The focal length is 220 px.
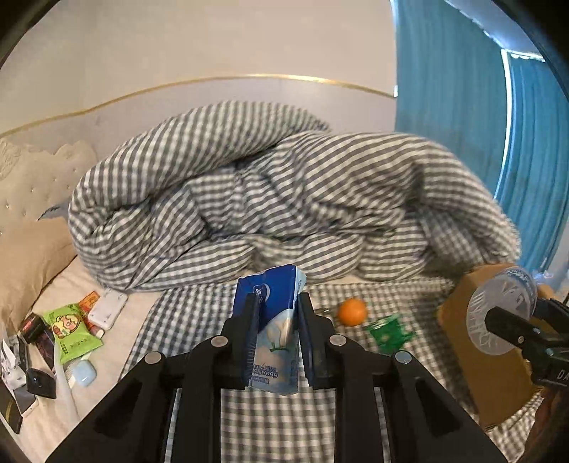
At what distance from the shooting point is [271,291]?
122 mm

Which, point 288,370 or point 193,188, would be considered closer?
point 288,370

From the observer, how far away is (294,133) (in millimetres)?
463

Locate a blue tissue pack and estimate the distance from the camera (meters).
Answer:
(274,328), 0.108 meters

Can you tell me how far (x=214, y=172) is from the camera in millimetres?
418

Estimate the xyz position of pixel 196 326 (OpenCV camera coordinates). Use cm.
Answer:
(-15.1, 15.6, 37.6)

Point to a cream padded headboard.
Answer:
[32, 178]

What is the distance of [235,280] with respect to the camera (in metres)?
0.490

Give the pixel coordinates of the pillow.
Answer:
(28, 264)

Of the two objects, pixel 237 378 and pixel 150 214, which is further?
pixel 150 214

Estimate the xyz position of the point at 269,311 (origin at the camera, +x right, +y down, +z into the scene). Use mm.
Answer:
(-4, 36, 115)

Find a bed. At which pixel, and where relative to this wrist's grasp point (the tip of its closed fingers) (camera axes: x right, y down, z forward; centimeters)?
(270, 420), offset (-0.8, 20.7, 9.9)

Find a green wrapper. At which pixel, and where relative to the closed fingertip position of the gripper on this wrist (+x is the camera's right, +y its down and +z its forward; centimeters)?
(387, 333), offset (20.3, 12.7, 20.9)

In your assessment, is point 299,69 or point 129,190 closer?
point 129,190

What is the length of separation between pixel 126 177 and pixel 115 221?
8.1 cm

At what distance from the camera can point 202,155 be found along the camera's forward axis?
0.351m

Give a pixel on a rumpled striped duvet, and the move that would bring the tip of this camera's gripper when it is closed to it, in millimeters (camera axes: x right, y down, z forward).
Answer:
(270, 192), offset (-12, -139, 312)

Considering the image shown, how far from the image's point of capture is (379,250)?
0.471 meters

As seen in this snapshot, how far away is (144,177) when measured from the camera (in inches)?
11.91

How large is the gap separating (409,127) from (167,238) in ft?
5.028

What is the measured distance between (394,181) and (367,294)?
242 mm

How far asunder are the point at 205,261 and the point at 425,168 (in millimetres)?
480

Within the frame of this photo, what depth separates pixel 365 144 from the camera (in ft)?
1.170
